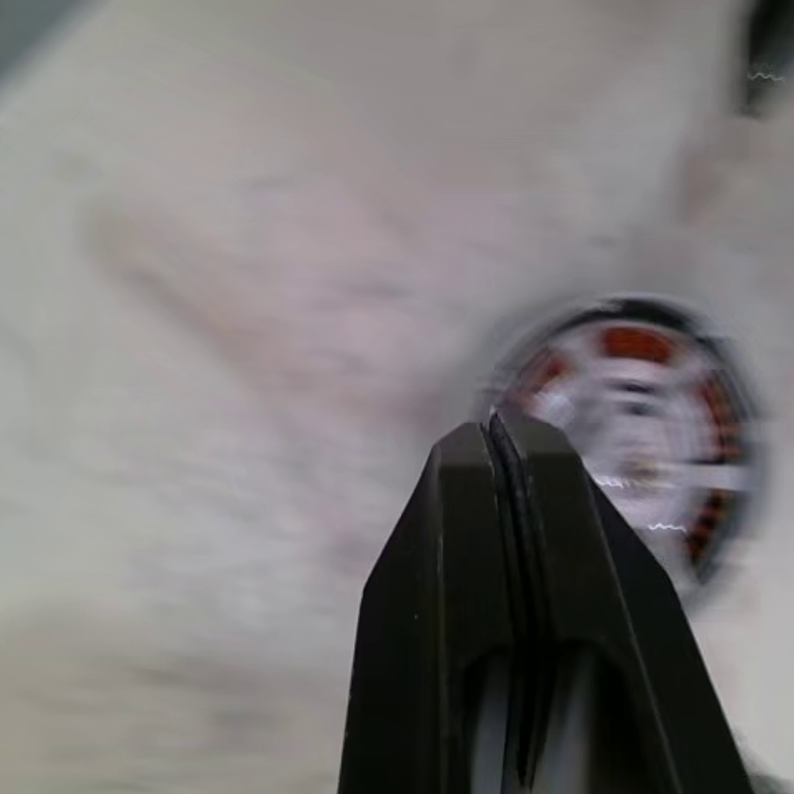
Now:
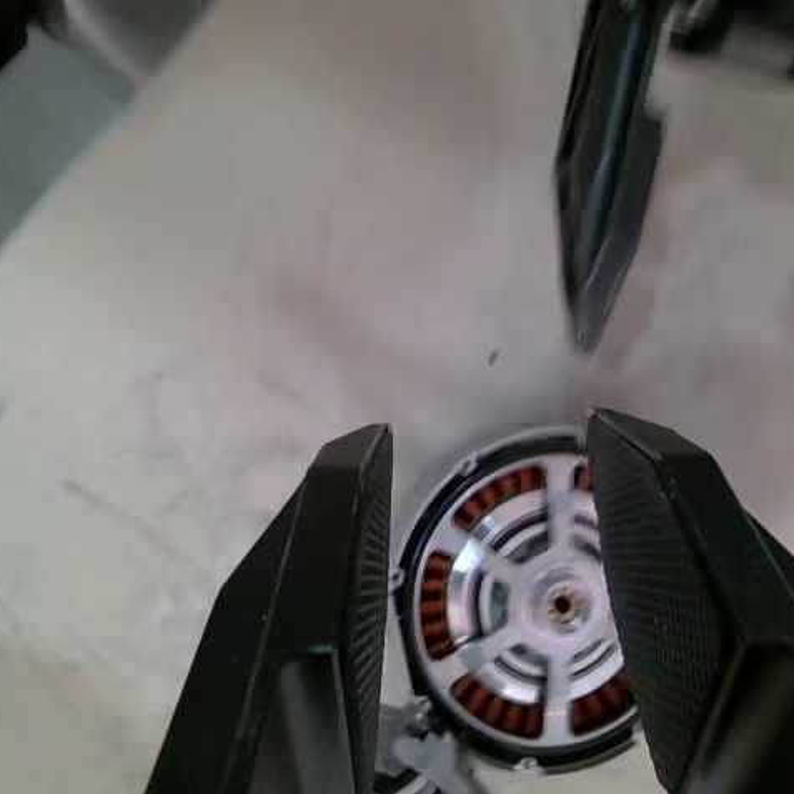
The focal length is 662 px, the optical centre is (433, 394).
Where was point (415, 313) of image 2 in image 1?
[513, 115]
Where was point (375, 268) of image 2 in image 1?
[480, 53]
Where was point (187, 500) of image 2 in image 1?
[230, 263]
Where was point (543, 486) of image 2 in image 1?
moved
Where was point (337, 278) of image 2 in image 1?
[438, 53]
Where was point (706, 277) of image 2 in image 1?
out of view
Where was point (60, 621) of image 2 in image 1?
[59, 373]
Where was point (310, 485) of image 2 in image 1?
on the gripper
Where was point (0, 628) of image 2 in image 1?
out of view
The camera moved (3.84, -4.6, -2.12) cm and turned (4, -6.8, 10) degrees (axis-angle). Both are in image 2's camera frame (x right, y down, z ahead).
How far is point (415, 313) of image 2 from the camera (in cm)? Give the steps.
Match in image 1: (513, 115)
Lens distortion: small
Corrected for the turn = (513, 115) rotated by (-4, 6.8, -10) degrees = (545, 147)
Disparity in y = 147 − 313 = -166 px
Pixels from centre = 147 − 394 = -247 px
Depth = (focal length × move down − pixels from centre × move ahead) / disparity = (662 × (-4.6) − (-247) × (-2.12)) / (-166) = (-3045.2 − 523.64) / (-166) = -3568.84 / (-166) = 21.5 cm
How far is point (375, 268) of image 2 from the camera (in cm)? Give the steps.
Match in image 1: (480, 53)
Lens distortion: small
Corrected for the turn = (480, 53) rotated by (-4, 6.8, -10) degrees = (502, 97)
Disparity in y = 97 − 268 = -171 px
Pixels from centre = 97 − 394 = -297 px
Depth = (focal length × move down − pixels from centre × move ahead) / disparity = (662 × (-4.6) − (-297) × (-2.12)) / (-171) = (-3045.2 − 629.64) / (-171) = -3674.84 / (-171) = 21.5 cm
